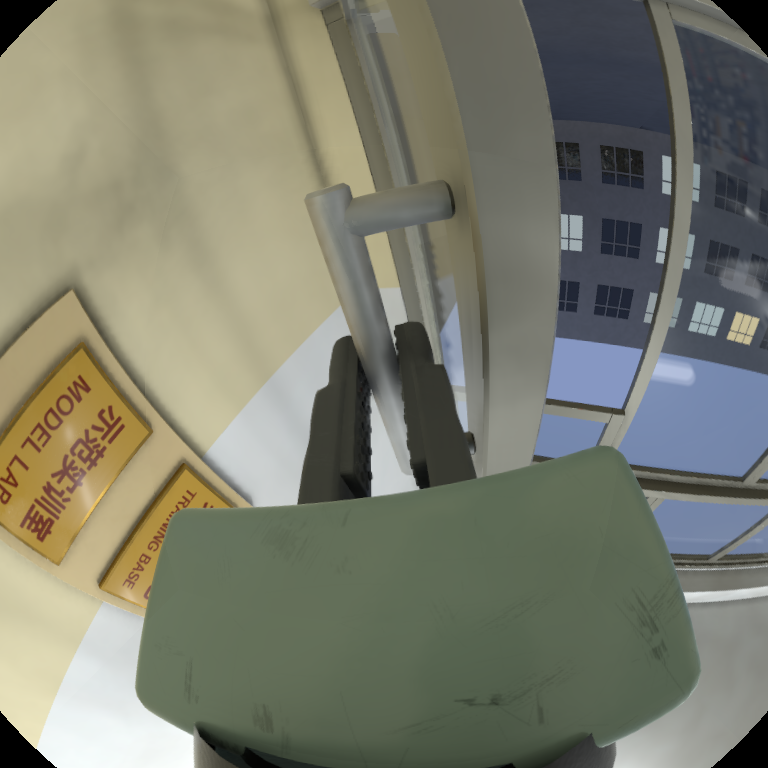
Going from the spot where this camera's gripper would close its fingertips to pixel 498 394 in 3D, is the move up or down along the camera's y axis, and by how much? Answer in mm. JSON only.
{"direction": "down", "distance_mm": 32}

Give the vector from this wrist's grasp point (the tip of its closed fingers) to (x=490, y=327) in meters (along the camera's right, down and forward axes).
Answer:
(0.028, 0.015, -0.061)

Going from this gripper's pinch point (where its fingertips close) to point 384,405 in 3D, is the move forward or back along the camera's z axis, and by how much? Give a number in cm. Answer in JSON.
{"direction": "back", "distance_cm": 2.6}

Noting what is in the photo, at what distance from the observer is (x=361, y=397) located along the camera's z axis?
0.291 ft

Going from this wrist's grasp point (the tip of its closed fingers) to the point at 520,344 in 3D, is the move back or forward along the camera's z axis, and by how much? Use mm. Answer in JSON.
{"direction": "back", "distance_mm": 58}

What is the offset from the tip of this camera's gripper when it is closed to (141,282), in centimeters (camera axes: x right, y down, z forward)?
(-26.8, -8.4, 11.8)

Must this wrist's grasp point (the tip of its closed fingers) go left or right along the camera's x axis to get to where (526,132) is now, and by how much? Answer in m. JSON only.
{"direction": "right", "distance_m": 0.029}

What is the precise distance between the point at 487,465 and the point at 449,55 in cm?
12.5

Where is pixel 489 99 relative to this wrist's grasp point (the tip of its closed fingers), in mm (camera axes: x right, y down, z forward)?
(21, -25, -95)

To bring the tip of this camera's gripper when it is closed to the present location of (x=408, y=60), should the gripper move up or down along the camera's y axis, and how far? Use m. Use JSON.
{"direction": "up", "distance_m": 0.058}

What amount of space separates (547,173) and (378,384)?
7.7 cm

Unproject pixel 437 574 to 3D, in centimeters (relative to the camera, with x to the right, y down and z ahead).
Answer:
(0.7, 2.4, 3.2)

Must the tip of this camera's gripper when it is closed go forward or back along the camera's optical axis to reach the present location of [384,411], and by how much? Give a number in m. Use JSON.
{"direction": "back", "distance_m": 0.024}

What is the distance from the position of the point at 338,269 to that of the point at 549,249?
0.169ft

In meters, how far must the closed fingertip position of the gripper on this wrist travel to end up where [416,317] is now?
0.503

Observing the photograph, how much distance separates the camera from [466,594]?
0.029 metres

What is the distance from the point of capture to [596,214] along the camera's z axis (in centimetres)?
941.1

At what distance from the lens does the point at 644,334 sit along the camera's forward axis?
38.019ft

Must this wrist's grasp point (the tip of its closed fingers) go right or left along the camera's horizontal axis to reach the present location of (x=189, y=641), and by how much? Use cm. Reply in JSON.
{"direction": "left", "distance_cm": 2.8}

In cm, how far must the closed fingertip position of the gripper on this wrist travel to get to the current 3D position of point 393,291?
48.9
